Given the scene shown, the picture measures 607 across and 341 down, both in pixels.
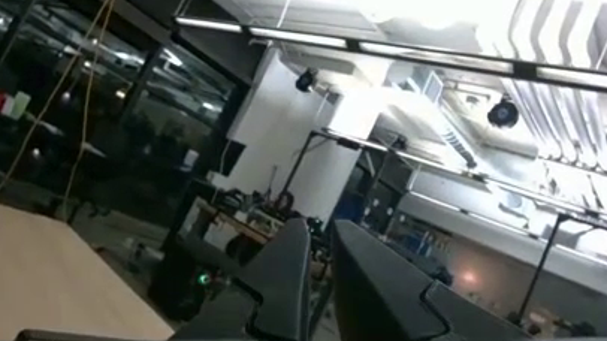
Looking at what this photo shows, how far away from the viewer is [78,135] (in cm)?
433.6

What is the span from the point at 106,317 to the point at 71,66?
4.402 metres

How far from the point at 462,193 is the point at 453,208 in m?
0.173

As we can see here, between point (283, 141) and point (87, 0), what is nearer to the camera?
point (87, 0)

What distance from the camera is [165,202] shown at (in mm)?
4836

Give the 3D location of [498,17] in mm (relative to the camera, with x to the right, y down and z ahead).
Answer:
(1039, -818, 2611)

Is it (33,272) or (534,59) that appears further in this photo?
(534,59)

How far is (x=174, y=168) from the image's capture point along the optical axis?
15.913 ft

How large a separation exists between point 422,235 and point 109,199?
302.9 cm

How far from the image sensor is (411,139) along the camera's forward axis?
5.007 meters

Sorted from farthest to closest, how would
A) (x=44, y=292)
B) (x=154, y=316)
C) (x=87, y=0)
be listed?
(x=87, y=0)
(x=154, y=316)
(x=44, y=292)

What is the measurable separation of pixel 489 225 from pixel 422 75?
5.364ft

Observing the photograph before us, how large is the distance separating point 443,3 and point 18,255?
109.78 inches

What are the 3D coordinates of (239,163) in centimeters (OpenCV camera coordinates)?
(-63.8, -6.9, 485.4)

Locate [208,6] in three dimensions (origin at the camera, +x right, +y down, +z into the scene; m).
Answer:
(-0.967, -1.665, 4.880)

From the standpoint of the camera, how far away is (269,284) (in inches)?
2.92

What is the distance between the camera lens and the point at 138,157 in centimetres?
465.9

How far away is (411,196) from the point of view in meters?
4.952

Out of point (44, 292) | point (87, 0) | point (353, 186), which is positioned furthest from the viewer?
point (353, 186)

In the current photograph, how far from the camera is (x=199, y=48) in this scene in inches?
191.22

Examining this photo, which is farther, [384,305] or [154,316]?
[154,316]

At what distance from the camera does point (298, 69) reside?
504.3 cm

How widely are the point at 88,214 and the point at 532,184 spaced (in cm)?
410.5
